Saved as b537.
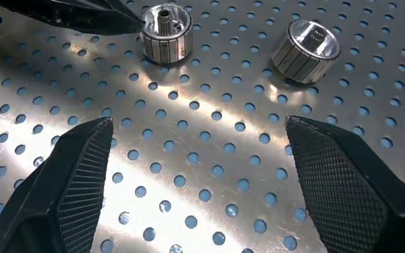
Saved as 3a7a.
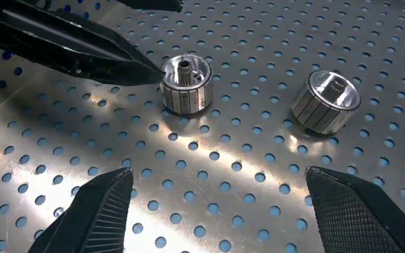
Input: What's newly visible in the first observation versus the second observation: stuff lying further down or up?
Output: down
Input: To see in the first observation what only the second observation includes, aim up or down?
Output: up
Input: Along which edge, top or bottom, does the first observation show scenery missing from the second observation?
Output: bottom
